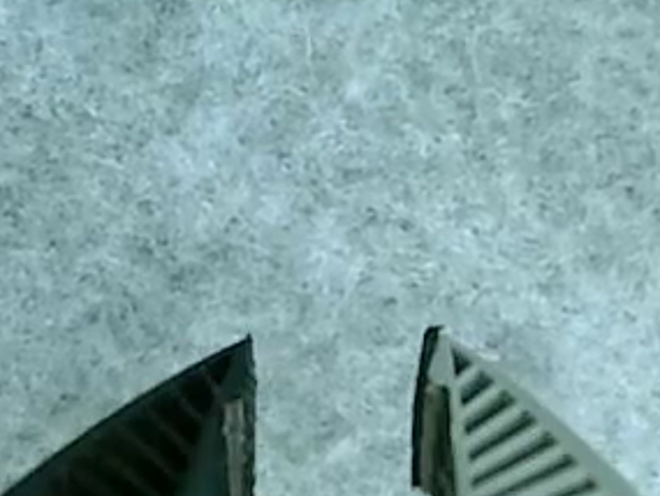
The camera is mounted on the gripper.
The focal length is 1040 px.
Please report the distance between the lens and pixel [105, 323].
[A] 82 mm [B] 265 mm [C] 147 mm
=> [C] 147 mm
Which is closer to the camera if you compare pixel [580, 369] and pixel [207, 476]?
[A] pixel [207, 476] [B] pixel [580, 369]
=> [A] pixel [207, 476]
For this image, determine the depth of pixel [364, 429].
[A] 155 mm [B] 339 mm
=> [A] 155 mm
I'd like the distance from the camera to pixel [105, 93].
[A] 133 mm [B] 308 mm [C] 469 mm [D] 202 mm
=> [A] 133 mm
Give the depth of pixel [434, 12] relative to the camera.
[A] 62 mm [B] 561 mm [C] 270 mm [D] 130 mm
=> [D] 130 mm
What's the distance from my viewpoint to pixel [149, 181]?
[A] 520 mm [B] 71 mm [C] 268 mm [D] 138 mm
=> [D] 138 mm
